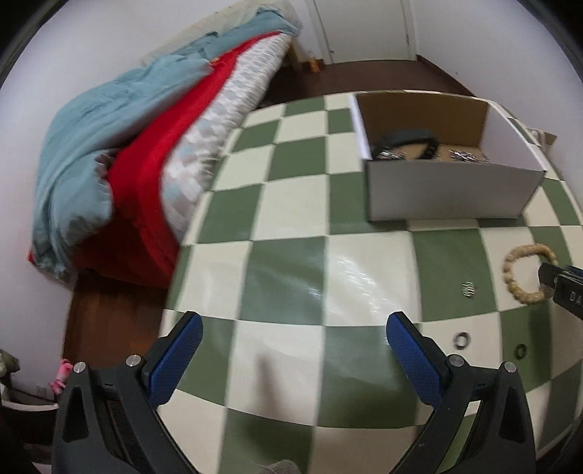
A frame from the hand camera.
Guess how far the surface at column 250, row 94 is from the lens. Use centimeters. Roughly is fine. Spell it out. Fifty centimetres.
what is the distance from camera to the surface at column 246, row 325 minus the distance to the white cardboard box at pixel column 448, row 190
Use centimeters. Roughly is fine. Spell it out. Four centimetres.
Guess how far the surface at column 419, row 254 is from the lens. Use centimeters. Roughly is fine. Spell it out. Sixteen centimetres.
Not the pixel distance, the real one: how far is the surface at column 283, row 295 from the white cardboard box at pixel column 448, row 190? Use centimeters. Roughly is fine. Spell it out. Sixteen centimetres.
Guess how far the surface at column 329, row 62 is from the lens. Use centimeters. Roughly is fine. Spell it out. One hundred fifty-six centimetres.
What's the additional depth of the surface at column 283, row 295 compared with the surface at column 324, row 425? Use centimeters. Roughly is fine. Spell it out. Six centimetres.
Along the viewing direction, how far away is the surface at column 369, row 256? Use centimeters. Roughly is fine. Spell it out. Eighteen centimetres.
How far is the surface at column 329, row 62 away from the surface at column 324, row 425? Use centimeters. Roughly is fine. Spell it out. Two hundred thirty-nine centimetres.
